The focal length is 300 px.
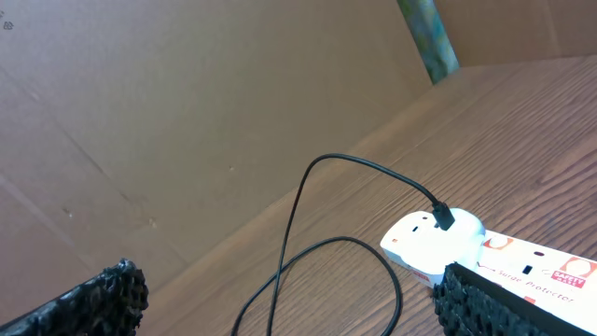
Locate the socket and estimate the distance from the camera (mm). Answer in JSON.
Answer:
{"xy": [438, 245], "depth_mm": 259}

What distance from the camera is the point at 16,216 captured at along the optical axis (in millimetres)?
553

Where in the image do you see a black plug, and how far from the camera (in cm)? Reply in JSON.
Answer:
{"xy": [444, 218], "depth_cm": 25.6}

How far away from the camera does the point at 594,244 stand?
0.786 feet

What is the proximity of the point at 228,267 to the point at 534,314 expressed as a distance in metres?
0.531

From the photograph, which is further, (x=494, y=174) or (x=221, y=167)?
(x=221, y=167)

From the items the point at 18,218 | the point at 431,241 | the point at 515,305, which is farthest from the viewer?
the point at 18,218

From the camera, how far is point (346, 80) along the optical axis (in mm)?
646

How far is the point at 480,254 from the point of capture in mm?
260

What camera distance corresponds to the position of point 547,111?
0.410 meters

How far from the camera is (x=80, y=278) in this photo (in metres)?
0.601

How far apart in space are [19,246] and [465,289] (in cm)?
75.4

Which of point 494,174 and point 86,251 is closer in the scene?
point 494,174

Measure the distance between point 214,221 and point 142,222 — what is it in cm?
14.1

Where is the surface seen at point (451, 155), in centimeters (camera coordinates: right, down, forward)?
(23.1, -1.7, 44.6)

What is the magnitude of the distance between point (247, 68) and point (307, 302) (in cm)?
43.7

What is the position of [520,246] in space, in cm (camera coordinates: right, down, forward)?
(18.6, 6.6, 24.7)

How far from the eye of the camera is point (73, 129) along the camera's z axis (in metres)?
0.545

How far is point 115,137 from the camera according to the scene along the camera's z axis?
56.4 centimetres
